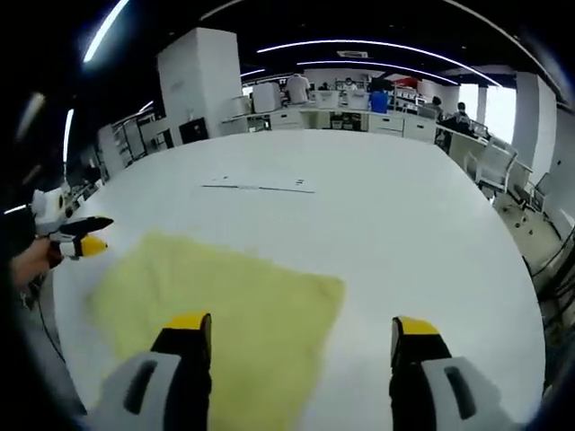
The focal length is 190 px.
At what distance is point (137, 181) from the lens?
2.058ft

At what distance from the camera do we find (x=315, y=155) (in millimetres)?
514

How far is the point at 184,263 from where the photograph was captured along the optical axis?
228 mm

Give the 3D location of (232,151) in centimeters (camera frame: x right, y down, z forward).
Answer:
(-25.1, -30.5, 65.9)

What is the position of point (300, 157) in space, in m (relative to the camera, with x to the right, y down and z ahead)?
(0.010, -0.205, 0.510)

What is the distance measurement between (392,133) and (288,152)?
5.687ft

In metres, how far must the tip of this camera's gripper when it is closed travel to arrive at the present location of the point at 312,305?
0.052

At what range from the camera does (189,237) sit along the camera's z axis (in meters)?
0.278

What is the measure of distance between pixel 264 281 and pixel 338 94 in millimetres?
2176

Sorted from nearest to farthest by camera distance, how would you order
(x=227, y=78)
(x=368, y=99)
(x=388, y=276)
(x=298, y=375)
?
(x=298, y=375)
(x=388, y=276)
(x=368, y=99)
(x=227, y=78)

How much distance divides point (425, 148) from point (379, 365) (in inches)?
30.90

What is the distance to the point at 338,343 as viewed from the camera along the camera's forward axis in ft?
0.478

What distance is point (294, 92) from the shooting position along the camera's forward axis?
320.3cm

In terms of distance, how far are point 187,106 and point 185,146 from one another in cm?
176.0

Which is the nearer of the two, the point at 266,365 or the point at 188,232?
the point at 266,365

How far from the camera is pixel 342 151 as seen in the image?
0.534m

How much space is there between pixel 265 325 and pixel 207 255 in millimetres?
134

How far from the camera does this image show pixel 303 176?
1.344ft

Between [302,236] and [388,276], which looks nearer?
[388,276]

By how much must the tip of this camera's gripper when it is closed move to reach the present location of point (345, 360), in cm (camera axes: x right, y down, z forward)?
(3.1, 5.8, 0.4)

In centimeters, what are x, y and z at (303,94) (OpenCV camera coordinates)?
(12.8, -284.1, 324.3)

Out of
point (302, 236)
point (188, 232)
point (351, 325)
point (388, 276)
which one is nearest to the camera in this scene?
point (351, 325)

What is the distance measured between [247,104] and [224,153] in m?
1.957

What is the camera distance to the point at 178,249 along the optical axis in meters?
0.253

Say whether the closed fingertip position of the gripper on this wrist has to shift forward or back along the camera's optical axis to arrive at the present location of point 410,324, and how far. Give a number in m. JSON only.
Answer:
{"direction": "back", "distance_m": 0.048}

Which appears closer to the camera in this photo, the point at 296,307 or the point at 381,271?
the point at 296,307

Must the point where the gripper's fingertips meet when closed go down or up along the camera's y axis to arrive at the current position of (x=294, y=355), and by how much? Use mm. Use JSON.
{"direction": "down", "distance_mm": 53}
